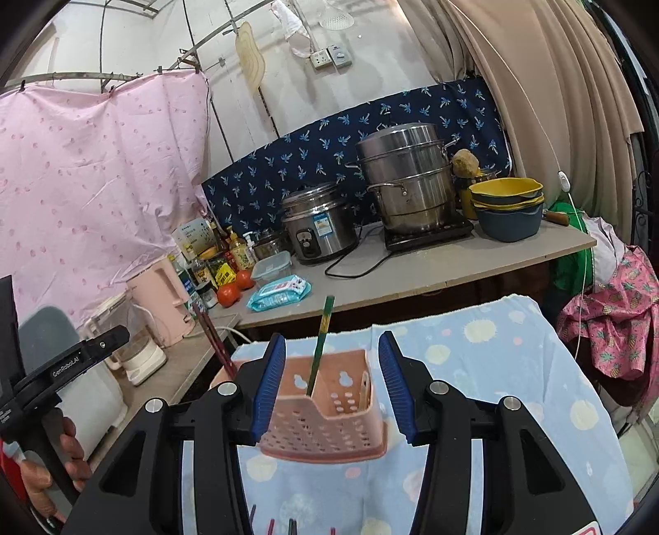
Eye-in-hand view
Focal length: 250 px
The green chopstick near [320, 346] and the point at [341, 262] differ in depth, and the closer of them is the green chopstick near [320, 346].
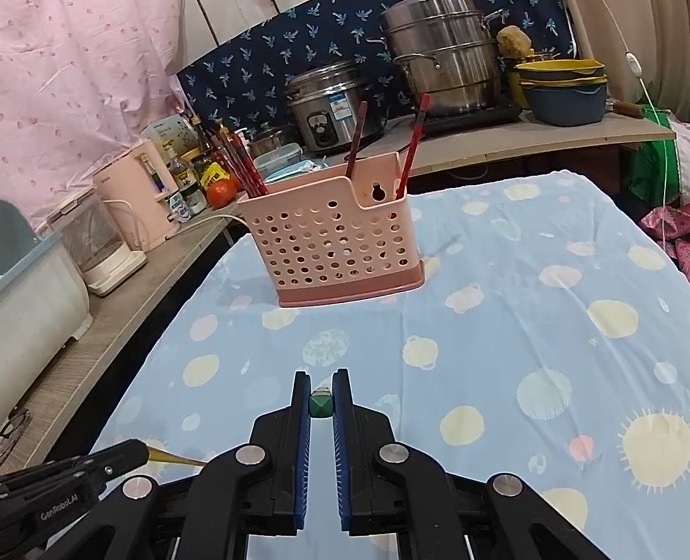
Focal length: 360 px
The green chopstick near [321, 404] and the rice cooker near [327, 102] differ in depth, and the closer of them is the green chopstick.
